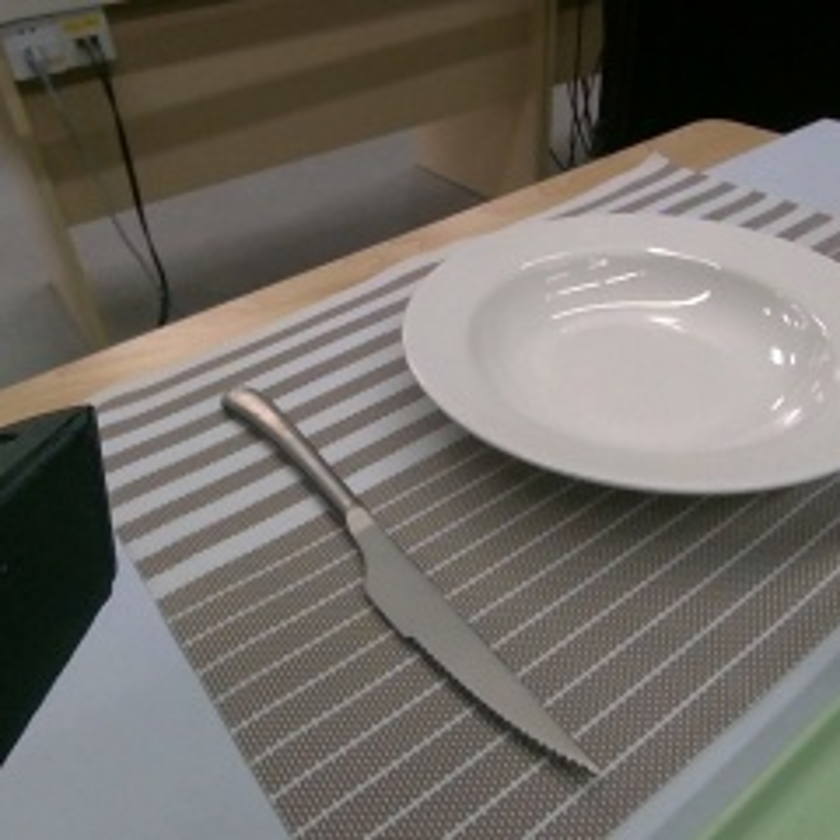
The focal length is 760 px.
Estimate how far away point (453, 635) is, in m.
0.249
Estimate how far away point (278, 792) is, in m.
0.215
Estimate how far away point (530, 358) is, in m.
0.355
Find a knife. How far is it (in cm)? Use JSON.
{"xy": [404, 586], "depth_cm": 26.7}
